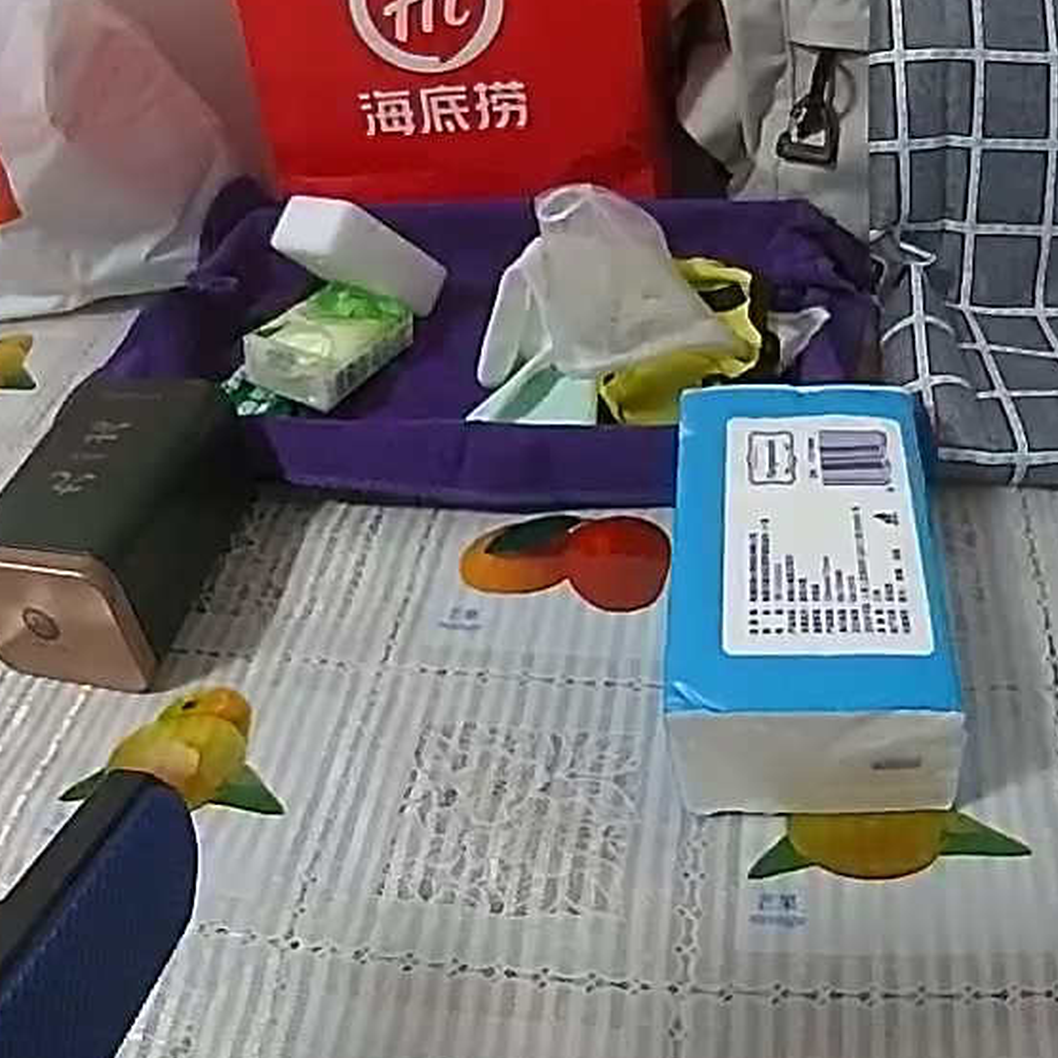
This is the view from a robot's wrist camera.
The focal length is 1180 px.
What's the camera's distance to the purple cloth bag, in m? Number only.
0.477
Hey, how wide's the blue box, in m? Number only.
0.087
